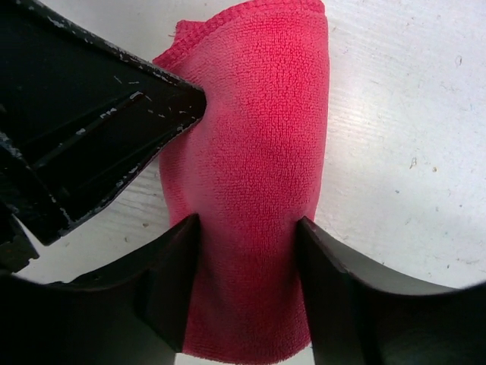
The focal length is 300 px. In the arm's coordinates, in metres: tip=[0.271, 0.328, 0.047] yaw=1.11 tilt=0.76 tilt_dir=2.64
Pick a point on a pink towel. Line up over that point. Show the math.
Pink towel: at (245, 170)
Where the gripper would land: (246, 223)
Error right in the image: about 0.000 m
Error up in the image: about 0.028 m
Image right, in the arm's axes = (cos(yaw), sin(yaw)) = (cos(1.11), sin(1.11)) = (0.445, 0.896)
Image up, in the arm's axes = (-sin(yaw), cos(yaw)) = (-0.896, 0.445)
Move = error right * image right + error up * image up = 0.000 * (0.445, 0.896) + 0.028 * (-0.896, 0.445) = (-0.025, 0.012) m
Target = tip + move = (0.271, 0.328) + (-0.025, 0.012) = (0.246, 0.340) m
Length of the move = sqrt((-0.025)^2 + 0.012^2) = 0.028 m
Already lined up (within 0.02 m)? 0.028 >= 0.02, so no
